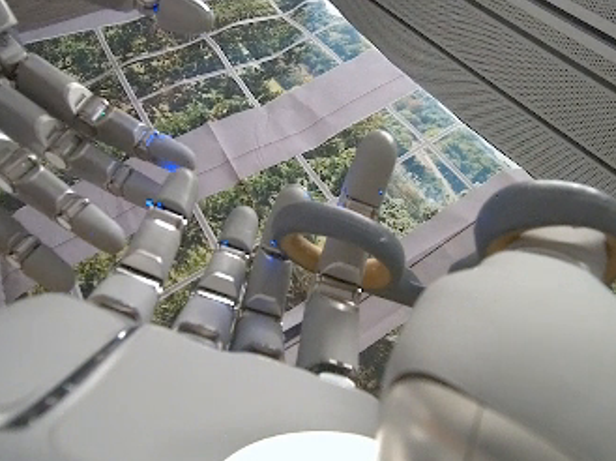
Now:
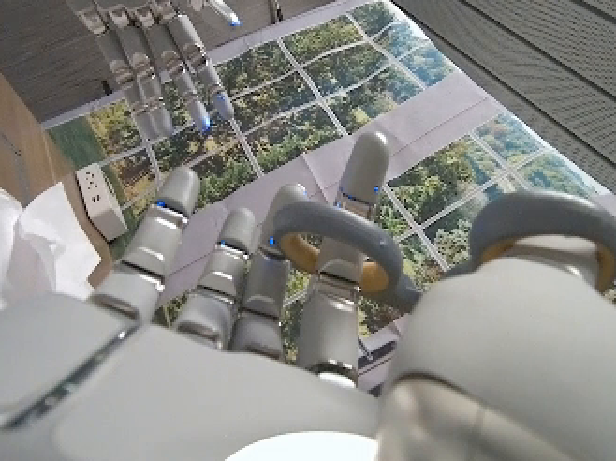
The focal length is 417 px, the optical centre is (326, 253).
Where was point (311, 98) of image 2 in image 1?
[219, 66]
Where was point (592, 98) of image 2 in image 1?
[496, 101]
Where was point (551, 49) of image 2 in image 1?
[459, 53]
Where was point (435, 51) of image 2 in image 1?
[351, 29]
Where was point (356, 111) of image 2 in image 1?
[269, 82]
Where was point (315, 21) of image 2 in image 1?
out of view
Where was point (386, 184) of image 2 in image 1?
[301, 156]
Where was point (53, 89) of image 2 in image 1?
out of view
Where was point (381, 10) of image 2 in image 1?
out of view
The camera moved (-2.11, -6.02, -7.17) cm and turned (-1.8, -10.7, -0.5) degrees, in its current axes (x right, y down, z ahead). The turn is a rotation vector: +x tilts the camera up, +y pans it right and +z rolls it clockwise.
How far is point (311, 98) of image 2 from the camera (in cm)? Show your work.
In image 1: (219, 66)
Lens distortion: small, but non-square pixels can throw off triangulation
Depth: about 95.8 cm
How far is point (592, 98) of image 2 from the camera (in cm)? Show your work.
In image 1: (496, 101)
Lens distortion: small, but non-square pixels can throw off triangulation
Depth: about 146.2 cm
